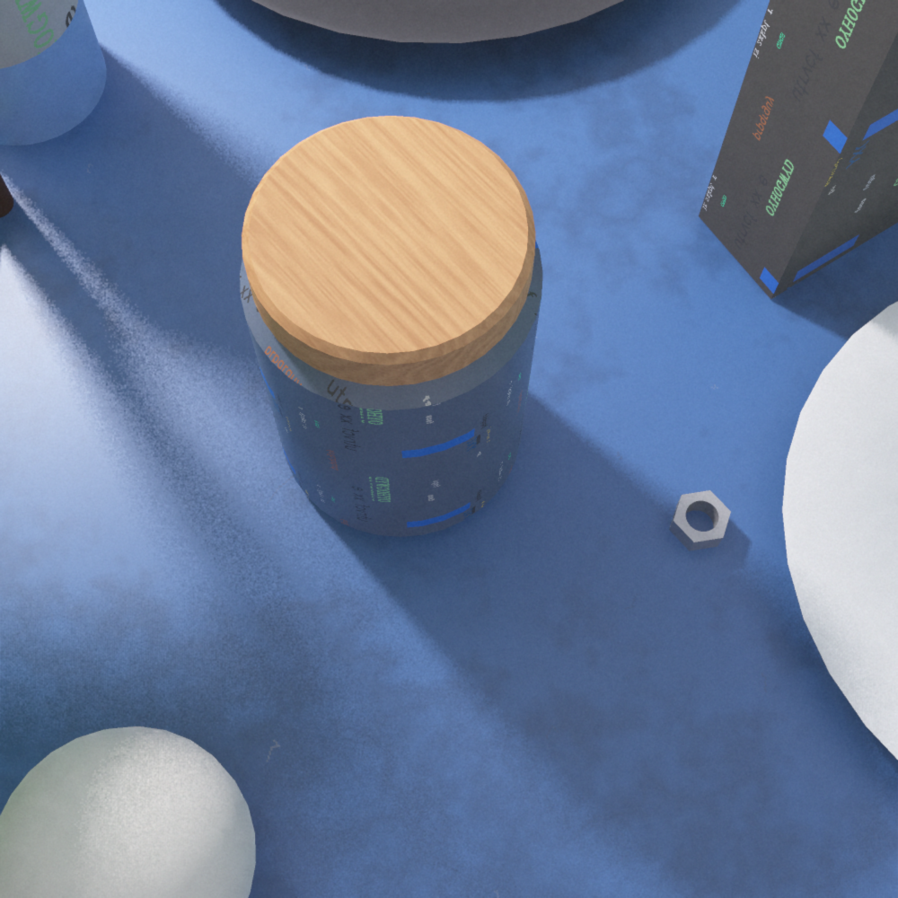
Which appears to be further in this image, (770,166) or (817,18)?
(770,166)

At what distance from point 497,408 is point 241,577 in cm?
11.0

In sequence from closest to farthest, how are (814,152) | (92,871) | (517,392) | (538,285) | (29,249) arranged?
(92,871) → (538,285) → (517,392) → (814,152) → (29,249)

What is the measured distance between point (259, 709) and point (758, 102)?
236mm

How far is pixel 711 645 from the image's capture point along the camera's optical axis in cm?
38.1

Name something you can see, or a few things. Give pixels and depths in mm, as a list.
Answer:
- nut [707, 506]: 394 mm

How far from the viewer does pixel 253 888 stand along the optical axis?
13.86 inches

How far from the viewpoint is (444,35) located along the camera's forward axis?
44.9cm

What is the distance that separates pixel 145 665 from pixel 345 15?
0.244 metres

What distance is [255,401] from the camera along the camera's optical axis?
1.356 ft

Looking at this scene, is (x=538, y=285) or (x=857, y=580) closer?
(x=538, y=285)

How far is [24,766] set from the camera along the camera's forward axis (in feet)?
1.198

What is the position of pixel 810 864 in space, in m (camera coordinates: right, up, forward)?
(0.103, -0.118, 0.356)

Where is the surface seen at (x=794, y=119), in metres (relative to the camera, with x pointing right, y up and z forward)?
(0.101, 0.097, 0.366)

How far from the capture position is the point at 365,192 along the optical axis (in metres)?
0.306

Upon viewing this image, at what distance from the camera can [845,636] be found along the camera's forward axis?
36.8cm

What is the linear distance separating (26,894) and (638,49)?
0.358 meters

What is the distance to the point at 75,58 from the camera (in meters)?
0.438
